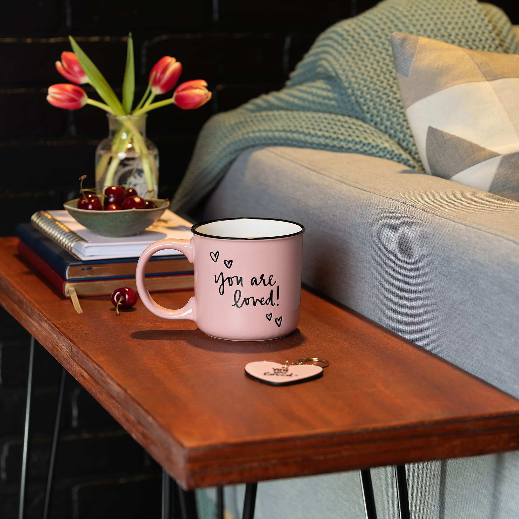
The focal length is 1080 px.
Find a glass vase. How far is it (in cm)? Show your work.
Position in the image: (127, 156)
Opposite edges: (117, 115), (140, 195)
Size in the image = √((140 - 117)² + (195 - 115)²) = 83 px
Real size ≈ 9.4 cm
Distance from the camera = focal length · real size / size in the image = 1080 · 9.4 / 83 = 122.3 cm
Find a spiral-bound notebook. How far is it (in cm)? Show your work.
Position in the image: (103, 245)
Opposite edges: (33, 226), (189, 238)
Size in the image = √((189 - 33)² + (238 - 226)²) = 156 px
Real size ≈ 15.6 cm
Distance from the camera = focal length · real size / size in the image = 1080 · 15.6 / 156 = 108.0 cm
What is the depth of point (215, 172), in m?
1.308
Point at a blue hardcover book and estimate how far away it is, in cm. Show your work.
Position in the image: (97, 265)
Opposite edges: (17, 235), (190, 273)
Size in the image = √((190 - 17)² + (273 - 235)²) = 177 px
Real size ≈ 17.0 cm
Distance from the camera = focal length · real size / size in the image = 1080 · 17.0 / 177 = 103.7 cm
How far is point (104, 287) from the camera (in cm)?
102.3
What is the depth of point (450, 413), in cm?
78.2
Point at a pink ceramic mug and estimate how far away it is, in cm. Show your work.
Position in the image: (238, 277)
Opposite edges: (137, 281), (300, 275)
Size in the image = √((300 - 137)² + (281 - 275)²) = 163 px
Real size ≈ 13.5 cm
Distance from the camera = focal length · real size / size in the image = 1080 · 13.5 / 163 = 89.4 cm
